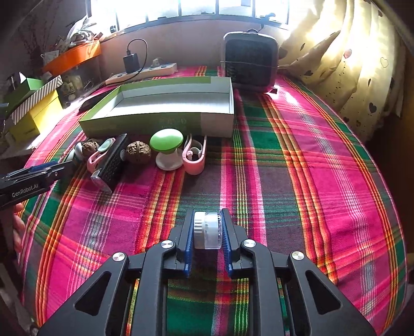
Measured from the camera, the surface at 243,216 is 12.8 centimetres away.
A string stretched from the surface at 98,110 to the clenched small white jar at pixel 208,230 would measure 28.8 centimetres.
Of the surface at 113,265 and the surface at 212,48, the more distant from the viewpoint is the surface at 212,48.
